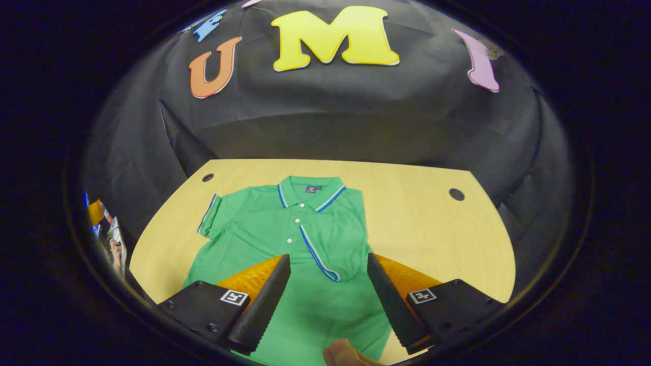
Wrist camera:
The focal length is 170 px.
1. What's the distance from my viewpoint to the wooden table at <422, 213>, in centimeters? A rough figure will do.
It's about 33 centimeters away.
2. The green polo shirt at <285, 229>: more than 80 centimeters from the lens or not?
no
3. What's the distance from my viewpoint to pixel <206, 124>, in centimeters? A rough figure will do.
It's roughly 49 centimeters from the lens.
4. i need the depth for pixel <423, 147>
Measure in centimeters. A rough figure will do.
Depth: 45 centimeters.
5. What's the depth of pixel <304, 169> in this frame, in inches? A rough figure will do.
It's 21 inches away.
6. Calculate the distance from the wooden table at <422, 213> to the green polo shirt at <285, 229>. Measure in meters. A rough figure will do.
0.32 meters or so.
